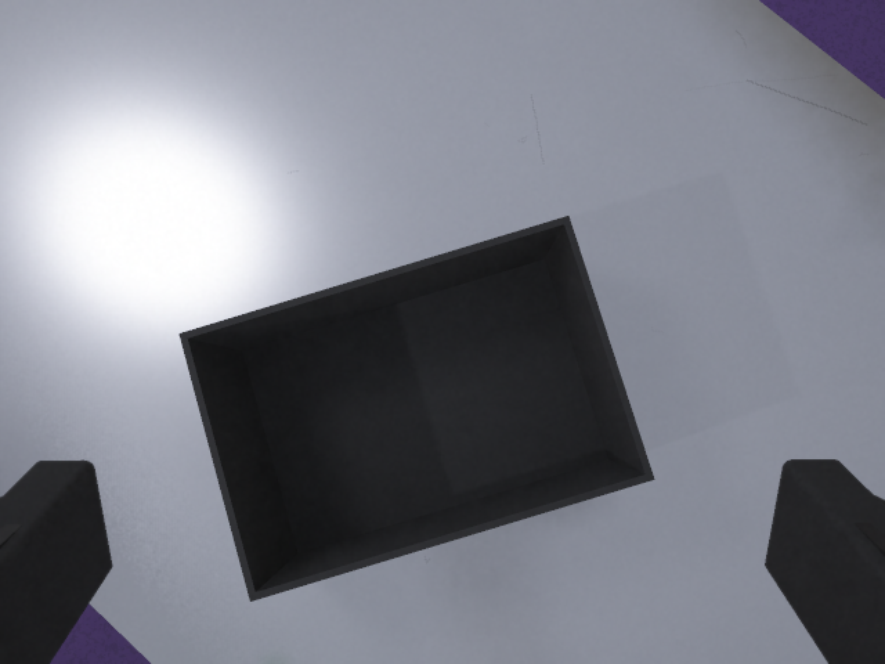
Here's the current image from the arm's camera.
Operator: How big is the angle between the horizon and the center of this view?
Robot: 84°
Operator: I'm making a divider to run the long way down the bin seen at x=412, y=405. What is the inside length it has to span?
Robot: 12 cm
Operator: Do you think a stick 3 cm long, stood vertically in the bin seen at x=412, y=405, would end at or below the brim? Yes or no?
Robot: Yes
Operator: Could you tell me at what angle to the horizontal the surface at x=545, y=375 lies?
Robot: 0°
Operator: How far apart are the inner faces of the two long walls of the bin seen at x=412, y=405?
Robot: 8 cm
